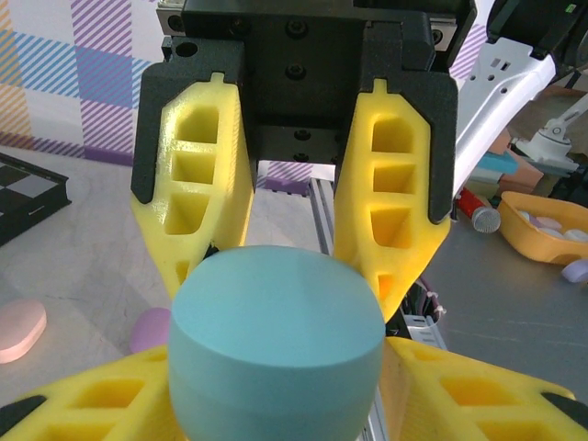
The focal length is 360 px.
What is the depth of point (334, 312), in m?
0.068
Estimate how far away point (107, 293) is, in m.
0.407
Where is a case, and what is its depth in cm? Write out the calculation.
Location: (276, 340)
Edge pixels: (169, 343), (381, 343)
Apparent size = 381 - 169 = 212 px
Actual size ≈ 3.7 cm
Depth = focal length × actual size / apparent size = 360 × 3.7 / 212 = 6.3 cm
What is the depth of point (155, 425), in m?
0.062
